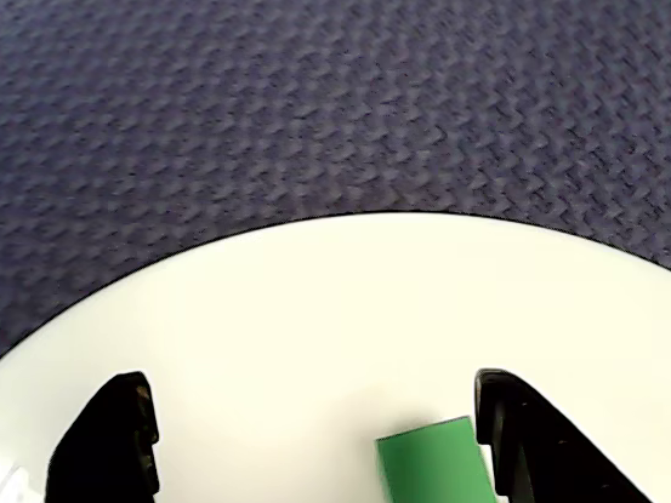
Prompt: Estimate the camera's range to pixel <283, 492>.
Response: 14.8 cm

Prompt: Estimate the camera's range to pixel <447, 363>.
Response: 16.0 cm

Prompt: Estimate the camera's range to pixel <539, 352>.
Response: 15.9 cm

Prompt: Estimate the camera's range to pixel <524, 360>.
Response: 15.9 cm

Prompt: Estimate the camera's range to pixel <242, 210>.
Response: 18.0 cm

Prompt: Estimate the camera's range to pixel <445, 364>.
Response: 16.0 cm

